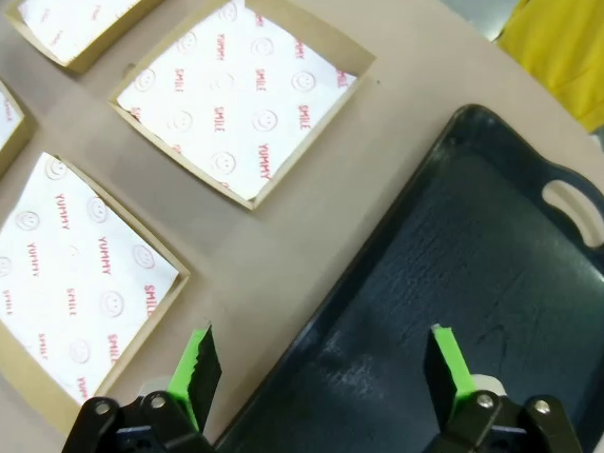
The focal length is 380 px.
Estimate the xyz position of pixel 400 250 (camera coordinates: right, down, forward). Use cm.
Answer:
(6.7, 1.6, 25.7)

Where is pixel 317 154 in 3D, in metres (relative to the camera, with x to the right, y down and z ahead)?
(0.011, -0.051, 0.268)

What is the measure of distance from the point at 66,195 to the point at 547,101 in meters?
0.419

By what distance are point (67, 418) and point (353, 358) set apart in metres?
0.214

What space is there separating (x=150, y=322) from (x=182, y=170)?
10.7 centimetres

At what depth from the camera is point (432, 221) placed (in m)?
0.264

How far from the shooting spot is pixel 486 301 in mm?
258

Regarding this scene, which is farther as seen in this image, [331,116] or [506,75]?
[506,75]

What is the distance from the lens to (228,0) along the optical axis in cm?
26.5

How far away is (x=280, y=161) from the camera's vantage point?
262 millimetres

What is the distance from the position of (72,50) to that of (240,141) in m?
0.180

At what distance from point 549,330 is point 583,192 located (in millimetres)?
119

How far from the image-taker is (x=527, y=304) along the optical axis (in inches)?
10.31

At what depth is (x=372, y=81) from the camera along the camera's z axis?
0.932ft

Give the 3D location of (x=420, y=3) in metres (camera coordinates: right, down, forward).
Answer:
(0.110, -0.212, 0.308)

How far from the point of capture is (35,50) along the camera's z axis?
26.1 centimetres

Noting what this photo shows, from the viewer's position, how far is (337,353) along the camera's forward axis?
0.786ft

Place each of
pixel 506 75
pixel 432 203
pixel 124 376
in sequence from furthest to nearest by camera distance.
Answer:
pixel 506 75, pixel 432 203, pixel 124 376

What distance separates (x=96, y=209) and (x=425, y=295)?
0.232 m

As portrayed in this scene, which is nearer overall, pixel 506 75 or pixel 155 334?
pixel 155 334

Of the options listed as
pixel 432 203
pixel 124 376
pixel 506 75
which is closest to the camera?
pixel 124 376

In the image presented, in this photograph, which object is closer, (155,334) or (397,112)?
(155,334)

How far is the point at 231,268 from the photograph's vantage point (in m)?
0.249
